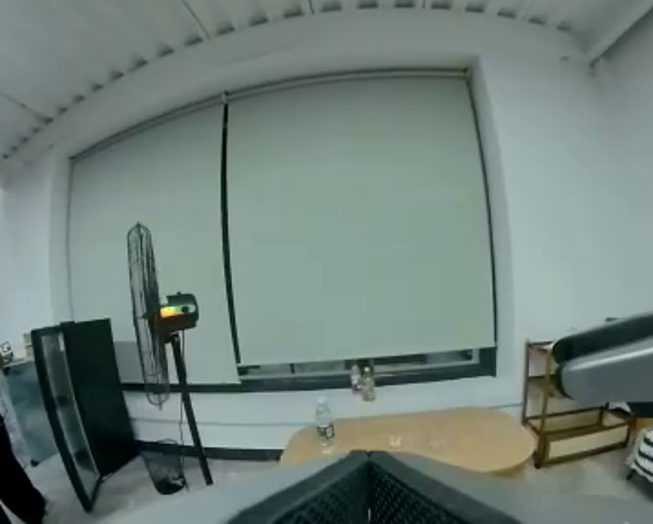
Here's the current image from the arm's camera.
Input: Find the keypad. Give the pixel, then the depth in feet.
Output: No keypad visible.
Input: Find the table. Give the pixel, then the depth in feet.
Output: (411, 439), 3.0 ft
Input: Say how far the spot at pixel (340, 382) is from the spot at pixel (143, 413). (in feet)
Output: 5.0 ft.
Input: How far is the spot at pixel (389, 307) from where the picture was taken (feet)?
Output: 5.5 ft.
